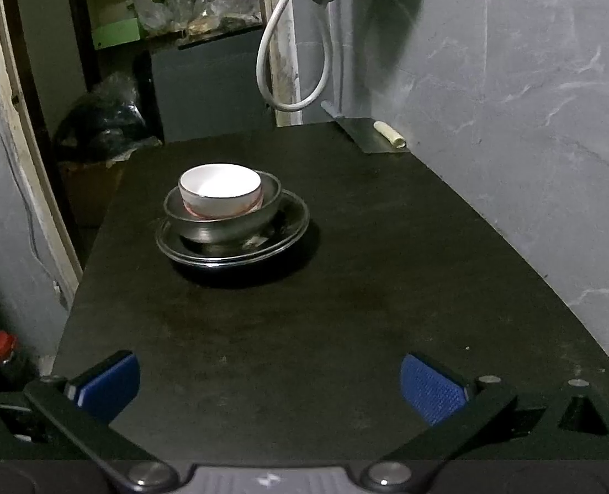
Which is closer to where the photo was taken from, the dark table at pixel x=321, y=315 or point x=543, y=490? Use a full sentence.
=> In the depth comparison of the dark table at pixel x=321, y=315 and point x=543, y=490, the closer one is point x=543, y=490.
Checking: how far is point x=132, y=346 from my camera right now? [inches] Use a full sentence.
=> Seen from the camera, point x=132, y=346 lies at a depth of 12.9 inches.
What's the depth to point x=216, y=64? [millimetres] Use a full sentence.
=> Point x=216, y=64 is at a depth of 1256 millimetres.
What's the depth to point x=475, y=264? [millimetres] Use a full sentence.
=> The camera sees point x=475, y=264 at a depth of 403 millimetres.
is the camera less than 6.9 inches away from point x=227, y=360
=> nope
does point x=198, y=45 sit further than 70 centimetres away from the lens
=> yep
